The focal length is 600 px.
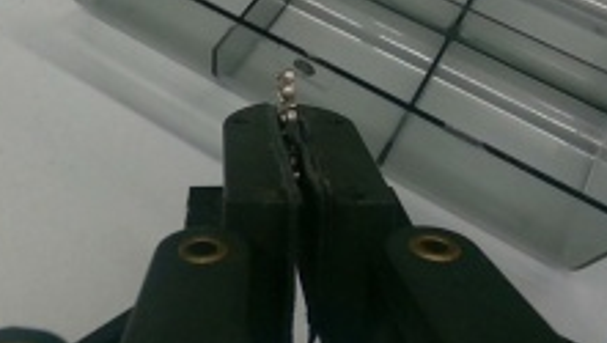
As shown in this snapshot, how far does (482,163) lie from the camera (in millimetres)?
159

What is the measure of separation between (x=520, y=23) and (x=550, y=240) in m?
0.096

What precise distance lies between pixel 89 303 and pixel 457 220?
11.3 cm

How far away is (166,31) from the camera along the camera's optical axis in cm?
19.0

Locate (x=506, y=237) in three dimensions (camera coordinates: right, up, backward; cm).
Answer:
(6.1, -2.0, -19.3)

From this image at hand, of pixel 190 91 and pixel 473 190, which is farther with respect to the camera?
pixel 190 91

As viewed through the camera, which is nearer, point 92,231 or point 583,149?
point 92,231

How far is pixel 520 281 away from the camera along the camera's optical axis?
189mm

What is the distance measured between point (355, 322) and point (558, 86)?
161 mm

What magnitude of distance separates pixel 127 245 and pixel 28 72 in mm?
73

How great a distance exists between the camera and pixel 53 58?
0.652 feet

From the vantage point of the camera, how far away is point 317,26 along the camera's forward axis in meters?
0.218

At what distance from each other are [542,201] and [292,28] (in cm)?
10.4

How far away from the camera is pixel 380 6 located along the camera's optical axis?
0.733 ft

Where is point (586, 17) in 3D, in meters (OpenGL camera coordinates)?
(0.109, 0.060, -0.240)

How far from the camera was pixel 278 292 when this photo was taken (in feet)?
0.266

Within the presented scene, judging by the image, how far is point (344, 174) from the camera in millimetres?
85

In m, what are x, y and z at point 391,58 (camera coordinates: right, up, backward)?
(0.031, 0.040, -0.215)

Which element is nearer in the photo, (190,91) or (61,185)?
(61,185)

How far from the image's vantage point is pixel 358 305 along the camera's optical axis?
81mm

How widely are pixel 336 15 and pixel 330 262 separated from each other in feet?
0.517
